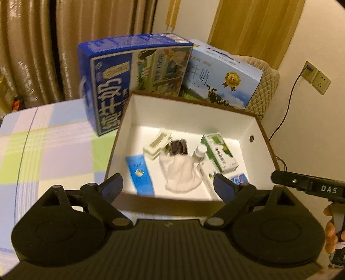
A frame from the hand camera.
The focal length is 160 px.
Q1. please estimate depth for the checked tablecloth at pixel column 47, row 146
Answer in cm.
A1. 34.1 cm

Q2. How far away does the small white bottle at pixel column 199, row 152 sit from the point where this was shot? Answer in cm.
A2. 38.0 cm

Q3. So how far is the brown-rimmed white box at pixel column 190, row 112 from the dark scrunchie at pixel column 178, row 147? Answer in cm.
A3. 10.7 cm

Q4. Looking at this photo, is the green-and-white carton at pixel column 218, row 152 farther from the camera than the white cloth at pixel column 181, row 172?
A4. yes

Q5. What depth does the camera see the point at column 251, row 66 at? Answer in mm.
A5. 441 mm

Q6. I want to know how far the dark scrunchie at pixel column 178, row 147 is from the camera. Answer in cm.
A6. 36.0 cm

